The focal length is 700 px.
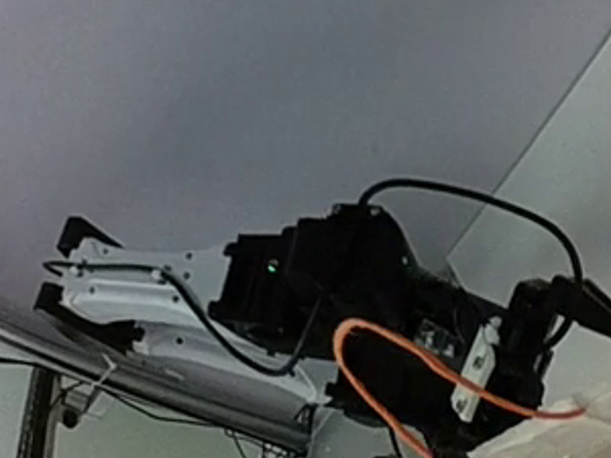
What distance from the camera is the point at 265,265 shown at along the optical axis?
19.20 inches

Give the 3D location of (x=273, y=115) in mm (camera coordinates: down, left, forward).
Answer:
(-120, 34, 739)

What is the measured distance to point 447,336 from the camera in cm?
42.3

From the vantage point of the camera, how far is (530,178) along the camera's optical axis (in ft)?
2.58

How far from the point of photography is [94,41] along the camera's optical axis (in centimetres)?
67.4

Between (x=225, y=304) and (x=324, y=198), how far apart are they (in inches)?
12.90

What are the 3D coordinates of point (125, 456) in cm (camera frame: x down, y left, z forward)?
(37.8, 30.3, 110.2)

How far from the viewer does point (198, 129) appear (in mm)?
736

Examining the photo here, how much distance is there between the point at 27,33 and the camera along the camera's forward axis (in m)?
0.66

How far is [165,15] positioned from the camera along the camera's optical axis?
0.67 meters

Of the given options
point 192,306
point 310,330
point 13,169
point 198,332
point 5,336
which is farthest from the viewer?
point 5,336

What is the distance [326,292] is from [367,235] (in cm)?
4.1

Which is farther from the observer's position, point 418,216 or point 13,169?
point 418,216

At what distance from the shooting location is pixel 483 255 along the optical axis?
0.81 meters

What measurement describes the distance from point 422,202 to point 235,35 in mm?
303

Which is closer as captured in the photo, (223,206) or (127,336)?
(127,336)

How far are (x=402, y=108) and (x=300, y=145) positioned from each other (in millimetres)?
119

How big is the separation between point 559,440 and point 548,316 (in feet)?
0.31

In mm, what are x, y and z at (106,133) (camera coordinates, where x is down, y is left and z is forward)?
(-97, 213, 724)

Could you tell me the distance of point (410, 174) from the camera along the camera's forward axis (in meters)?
0.80

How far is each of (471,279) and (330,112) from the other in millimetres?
261

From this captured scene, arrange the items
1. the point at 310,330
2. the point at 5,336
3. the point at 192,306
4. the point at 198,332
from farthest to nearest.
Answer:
the point at 5,336, the point at 198,332, the point at 192,306, the point at 310,330

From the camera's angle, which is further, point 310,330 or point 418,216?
point 418,216
